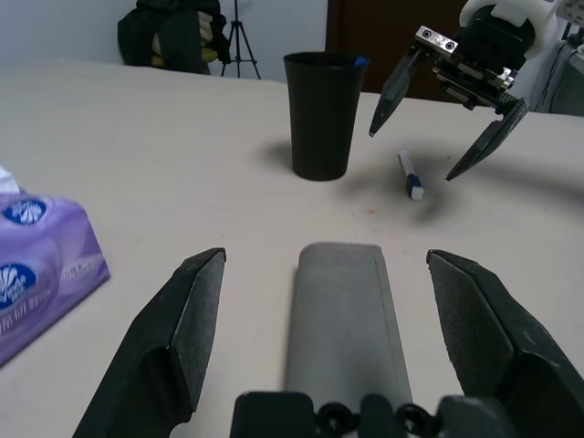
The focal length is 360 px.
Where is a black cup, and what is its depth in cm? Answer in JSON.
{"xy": [325, 81], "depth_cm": 31.1}
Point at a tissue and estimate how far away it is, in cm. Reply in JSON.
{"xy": [53, 265], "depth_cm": 20.7}
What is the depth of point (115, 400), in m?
0.063
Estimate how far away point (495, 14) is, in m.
0.261
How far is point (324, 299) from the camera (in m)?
0.201
